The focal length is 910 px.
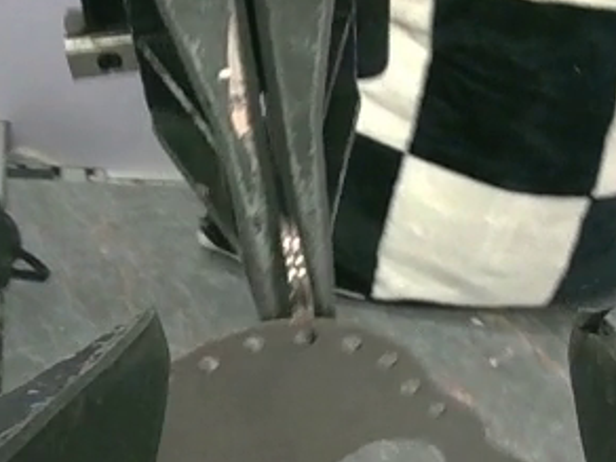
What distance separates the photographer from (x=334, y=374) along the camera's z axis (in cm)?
16.4

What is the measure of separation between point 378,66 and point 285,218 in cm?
7.3

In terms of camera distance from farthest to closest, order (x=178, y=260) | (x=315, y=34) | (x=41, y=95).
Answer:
(x=41, y=95) → (x=178, y=260) → (x=315, y=34)

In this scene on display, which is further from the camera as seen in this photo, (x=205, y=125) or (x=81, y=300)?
(x=81, y=300)

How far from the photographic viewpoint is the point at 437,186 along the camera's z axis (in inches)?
27.82

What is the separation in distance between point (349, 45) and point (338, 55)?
0.012 m

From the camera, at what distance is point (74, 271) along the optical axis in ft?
2.378

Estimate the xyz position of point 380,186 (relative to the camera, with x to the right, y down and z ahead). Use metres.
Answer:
(0.059, -0.035, 0.717)

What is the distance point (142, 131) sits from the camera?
0.885 m

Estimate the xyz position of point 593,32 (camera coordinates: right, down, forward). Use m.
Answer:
(0.212, -0.147, 0.659)

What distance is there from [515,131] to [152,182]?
35.3 cm

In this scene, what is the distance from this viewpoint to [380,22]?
0.222 m

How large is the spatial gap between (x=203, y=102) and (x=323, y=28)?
0.027 metres

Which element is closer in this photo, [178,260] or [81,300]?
[81,300]

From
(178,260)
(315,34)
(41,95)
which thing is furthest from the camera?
(41,95)

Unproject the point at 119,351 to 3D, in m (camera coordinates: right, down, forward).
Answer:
(-0.025, 0.016, 0.127)

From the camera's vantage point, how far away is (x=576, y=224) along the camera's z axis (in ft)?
2.408

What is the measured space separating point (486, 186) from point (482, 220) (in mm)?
29

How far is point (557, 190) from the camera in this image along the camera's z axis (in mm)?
709

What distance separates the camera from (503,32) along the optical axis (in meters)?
0.656

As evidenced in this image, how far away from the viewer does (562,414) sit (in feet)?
2.328

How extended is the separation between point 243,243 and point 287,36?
3.9cm

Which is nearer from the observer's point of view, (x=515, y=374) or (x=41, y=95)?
(x=515, y=374)
